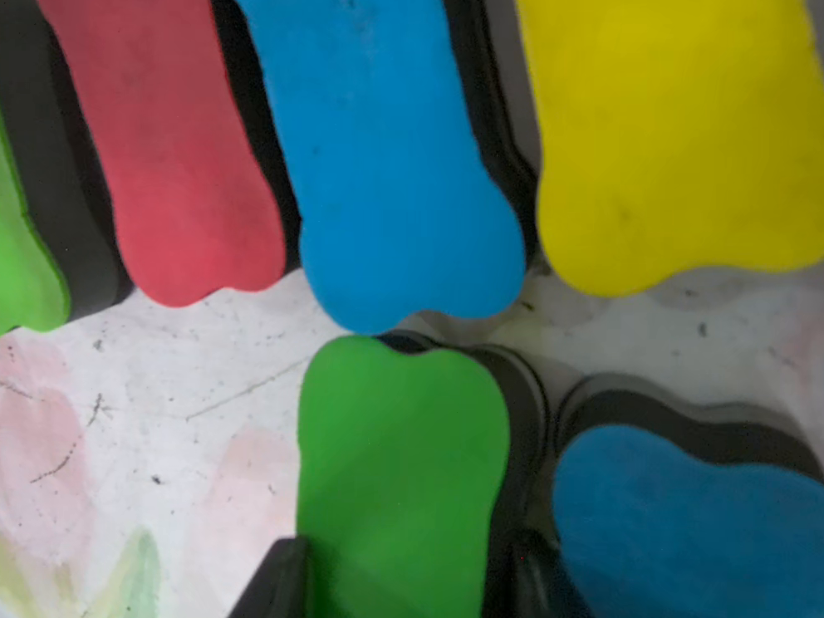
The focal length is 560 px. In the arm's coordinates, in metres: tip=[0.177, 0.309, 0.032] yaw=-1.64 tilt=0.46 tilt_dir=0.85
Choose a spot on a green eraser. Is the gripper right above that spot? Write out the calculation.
Green eraser: at (401, 430)
Spot straight below the gripper: (403, 564)
Offset right in the image: about 0.000 m
Offset up in the image: about 0.025 m
Image right, in the arm's axes = (cos(yaw), sin(yaw)) = (cos(-1.64), sin(-1.64)) = (-0.069, -0.998)
Image up, in the arm's axes = (-sin(yaw), cos(yaw)) = (0.998, -0.069)
Move = offset right * image right + offset up * image up = 0.000 * (-0.069, -0.998) + 0.025 * (0.998, -0.069) = (0.025, -0.002) m
Goal = tip + move = (0.177, 0.309) + (0.025, -0.002) = (0.202, 0.307) m
Distance to move = sqrt(0.025^2 + (-0.002)^2) = 0.025 m
Lined up (within 0.02 m)? 0.025 >= 0.02, so no
